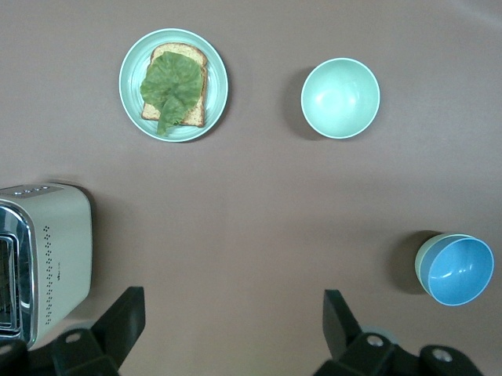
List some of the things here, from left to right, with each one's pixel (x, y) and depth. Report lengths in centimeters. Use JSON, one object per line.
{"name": "white toaster", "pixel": [45, 239], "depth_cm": 46.7}
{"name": "mint green plate", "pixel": [133, 66], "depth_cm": 55.4}
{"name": "green lettuce leaf", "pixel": [172, 84], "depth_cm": 54.1}
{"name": "bread slice", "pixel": [195, 117], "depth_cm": 55.5}
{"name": "light green bowl", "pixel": [340, 97], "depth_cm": 56.0}
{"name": "light green bowl", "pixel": [426, 246], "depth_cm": 57.9}
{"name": "blue bowl", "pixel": [454, 269], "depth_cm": 59.5}

